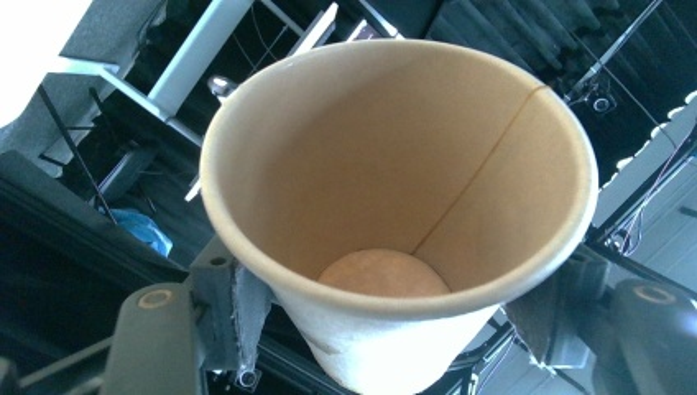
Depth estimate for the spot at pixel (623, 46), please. 1662 millimetres
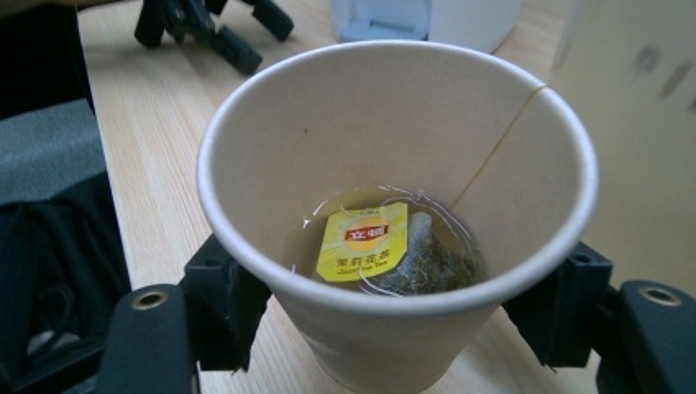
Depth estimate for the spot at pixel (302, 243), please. 122 millimetres
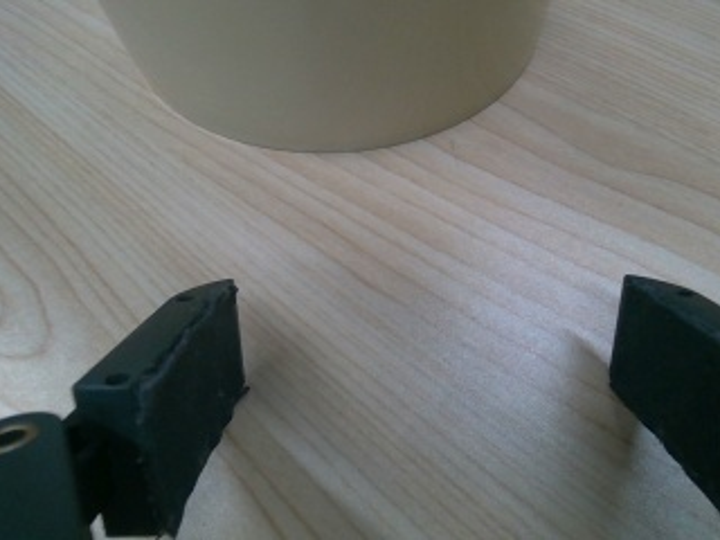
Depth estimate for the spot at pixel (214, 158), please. 134 millimetres
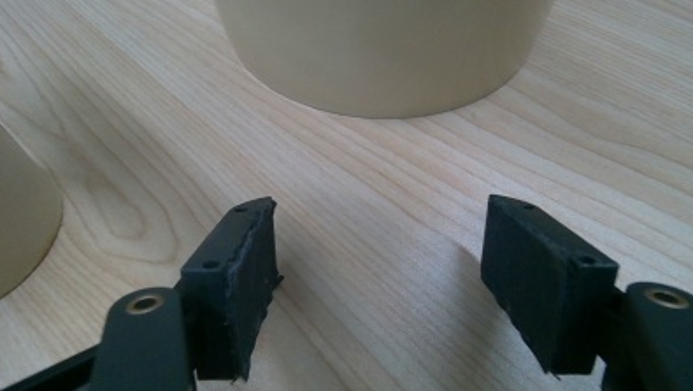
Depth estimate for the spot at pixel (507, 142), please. 131 millimetres
